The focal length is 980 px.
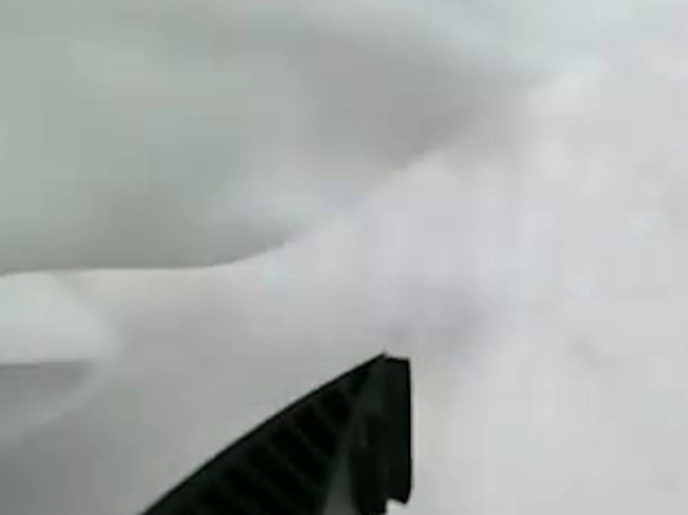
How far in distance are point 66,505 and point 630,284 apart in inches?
4.45

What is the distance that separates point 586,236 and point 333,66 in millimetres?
51

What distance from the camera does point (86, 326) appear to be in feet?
0.558

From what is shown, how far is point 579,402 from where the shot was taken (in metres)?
0.182

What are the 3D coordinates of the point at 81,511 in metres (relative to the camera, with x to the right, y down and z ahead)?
(-0.049, 0.048, 0.196)

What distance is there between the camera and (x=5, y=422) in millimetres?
179

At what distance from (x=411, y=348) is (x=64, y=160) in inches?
2.56

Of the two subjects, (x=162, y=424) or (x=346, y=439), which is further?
(x=162, y=424)

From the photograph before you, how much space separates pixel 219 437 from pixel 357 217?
2.14 inches

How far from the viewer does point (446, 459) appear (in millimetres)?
190

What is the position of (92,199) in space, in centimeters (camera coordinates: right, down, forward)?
(-3.8, -0.9, 15.7)

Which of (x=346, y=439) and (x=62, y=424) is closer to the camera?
(x=346, y=439)

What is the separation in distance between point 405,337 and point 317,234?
0.026 m

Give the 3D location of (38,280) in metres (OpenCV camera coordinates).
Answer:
(-0.048, 0.004, 0.165)

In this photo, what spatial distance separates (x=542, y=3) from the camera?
0.450 ft

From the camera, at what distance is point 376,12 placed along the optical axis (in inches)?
5.46

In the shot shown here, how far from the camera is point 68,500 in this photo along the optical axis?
0.194 metres

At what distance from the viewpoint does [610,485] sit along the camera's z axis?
0.638 feet

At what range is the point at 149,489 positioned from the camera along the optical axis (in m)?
0.193

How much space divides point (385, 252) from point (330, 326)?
18 millimetres
